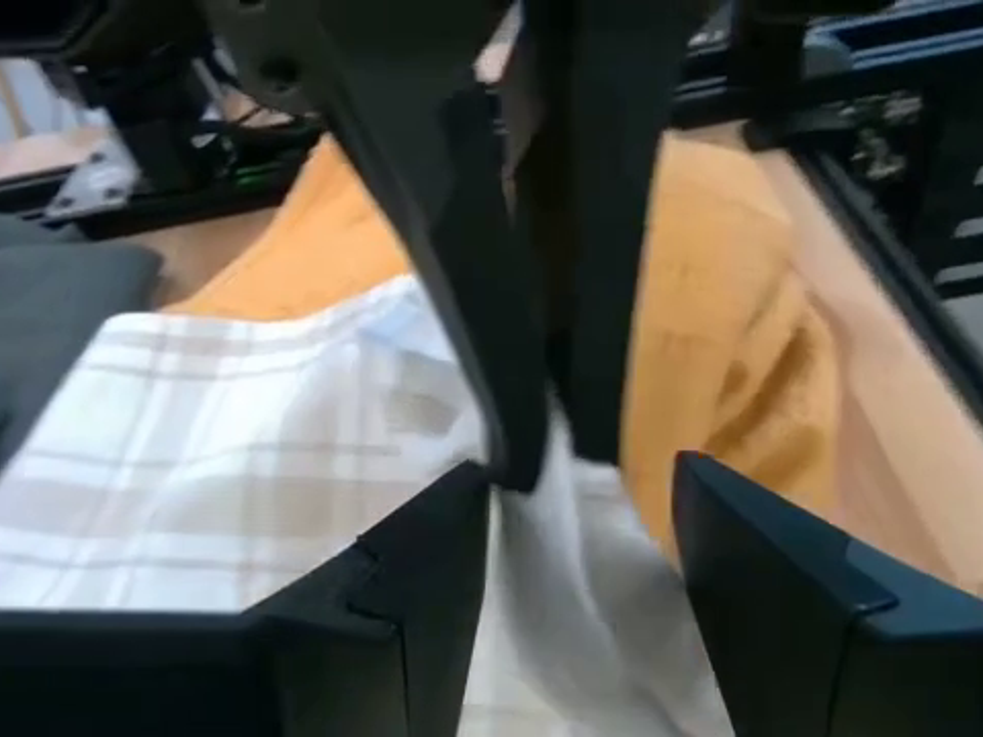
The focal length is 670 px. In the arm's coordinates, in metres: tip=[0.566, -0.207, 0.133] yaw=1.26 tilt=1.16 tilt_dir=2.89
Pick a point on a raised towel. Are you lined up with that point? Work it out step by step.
Raised towel: at (560, 553)
Going straight down, the gripper lands at: (585, 491)
Offset right in the image ≈ -0.005 m
Offset up in the image ≈ -0.011 m
Image right, in the arm's axes = (cos(yaw), sin(yaw)) = (cos(1.26), sin(1.26)) = (0.306, 0.952)
Image up, in the arm's axes = (-sin(yaw), cos(yaw)) = (-0.952, 0.306)
Move = offset right × image right + offset up × image up = -0.005 × (0.306, 0.952) + (-0.011) × (-0.952, 0.306) = (0.009, -0.008) m
New position = tip + move = (0.566, -0.207) + (0.009, -0.008) = (0.575, -0.215) m
Distance to move = √(0.009² + (-0.008)²) = 0.012 m
Lined up (within 0.02 m)? 0.012 < 0.02, so yes
